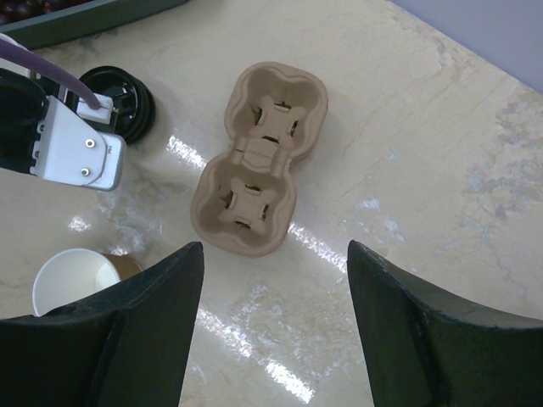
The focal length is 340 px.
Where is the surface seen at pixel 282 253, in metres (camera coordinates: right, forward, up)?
(0.006, 0.417, -0.056)

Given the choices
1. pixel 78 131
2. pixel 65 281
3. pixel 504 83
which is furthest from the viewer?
pixel 504 83

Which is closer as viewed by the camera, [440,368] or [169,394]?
[440,368]

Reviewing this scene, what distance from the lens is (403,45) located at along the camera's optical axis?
17.44 inches

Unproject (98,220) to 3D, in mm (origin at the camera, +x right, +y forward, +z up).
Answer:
(-229, 424, -14)

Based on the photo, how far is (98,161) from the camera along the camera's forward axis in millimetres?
228

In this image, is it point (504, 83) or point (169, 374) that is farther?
point (504, 83)

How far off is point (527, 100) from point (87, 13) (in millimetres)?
564

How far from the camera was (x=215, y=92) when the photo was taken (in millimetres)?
439

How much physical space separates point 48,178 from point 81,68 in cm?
29.9

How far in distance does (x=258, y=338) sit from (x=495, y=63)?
0.472 metres

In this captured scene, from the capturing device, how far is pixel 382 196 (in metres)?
0.423

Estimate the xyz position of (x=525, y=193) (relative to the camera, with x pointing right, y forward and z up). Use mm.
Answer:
(315, 421, 19)

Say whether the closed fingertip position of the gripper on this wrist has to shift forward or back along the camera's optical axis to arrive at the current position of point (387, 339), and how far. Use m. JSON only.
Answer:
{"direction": "back", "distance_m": 0.054}

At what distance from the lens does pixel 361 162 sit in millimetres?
427

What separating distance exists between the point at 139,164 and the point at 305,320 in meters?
0.288

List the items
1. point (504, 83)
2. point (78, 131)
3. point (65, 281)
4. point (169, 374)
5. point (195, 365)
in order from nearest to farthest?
point (169, 374) → point (78, 131) → point (65, 281) → point (195, 365) → point (504, 83)

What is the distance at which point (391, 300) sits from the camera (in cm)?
9.2

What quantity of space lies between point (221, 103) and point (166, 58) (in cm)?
9.8

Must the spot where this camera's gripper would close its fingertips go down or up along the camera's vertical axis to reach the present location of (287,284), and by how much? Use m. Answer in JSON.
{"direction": "down", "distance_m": 0.076}

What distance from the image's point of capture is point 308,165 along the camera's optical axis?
16.84 inches

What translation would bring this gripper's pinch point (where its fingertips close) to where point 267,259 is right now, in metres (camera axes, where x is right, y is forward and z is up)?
(-0.012, 0.267, -0.045)

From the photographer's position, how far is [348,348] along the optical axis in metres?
0.404

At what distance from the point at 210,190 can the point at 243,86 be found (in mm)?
122

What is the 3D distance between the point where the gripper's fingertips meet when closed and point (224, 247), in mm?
211

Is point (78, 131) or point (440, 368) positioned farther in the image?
point (78, 131)

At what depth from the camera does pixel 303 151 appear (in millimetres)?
359
